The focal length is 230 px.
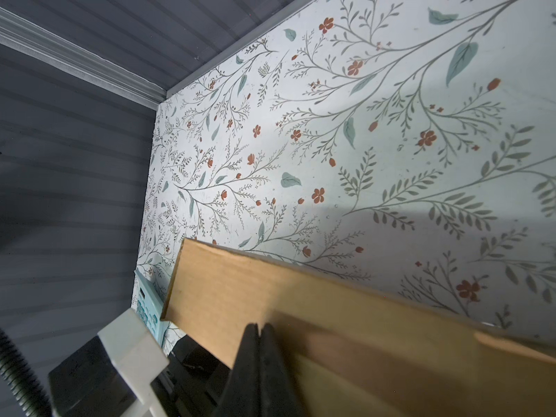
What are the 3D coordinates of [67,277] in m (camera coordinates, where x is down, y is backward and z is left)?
(0.147, -0.497, 0.479)

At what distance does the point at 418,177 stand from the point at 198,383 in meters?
0.23

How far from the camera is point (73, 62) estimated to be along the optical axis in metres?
0.48

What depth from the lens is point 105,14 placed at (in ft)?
1.29

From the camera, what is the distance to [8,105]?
416 mm

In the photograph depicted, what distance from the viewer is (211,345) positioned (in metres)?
0.11

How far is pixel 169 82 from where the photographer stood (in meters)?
0.58

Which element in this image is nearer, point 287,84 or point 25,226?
point 287,84

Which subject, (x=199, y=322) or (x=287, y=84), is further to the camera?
(x=287, y=84)

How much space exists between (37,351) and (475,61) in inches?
32.24

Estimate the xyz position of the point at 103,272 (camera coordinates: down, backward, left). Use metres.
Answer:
(0.147, -0.550, 0.434)

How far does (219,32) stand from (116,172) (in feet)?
1.30

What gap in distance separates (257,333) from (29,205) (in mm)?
622

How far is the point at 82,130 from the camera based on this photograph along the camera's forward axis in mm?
505

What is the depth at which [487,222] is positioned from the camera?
176 millimetres

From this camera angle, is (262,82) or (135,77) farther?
(135,77)

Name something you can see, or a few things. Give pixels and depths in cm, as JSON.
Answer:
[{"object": "pale blue calculator", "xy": [146, 307], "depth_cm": 45.4}]

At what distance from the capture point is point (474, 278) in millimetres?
177
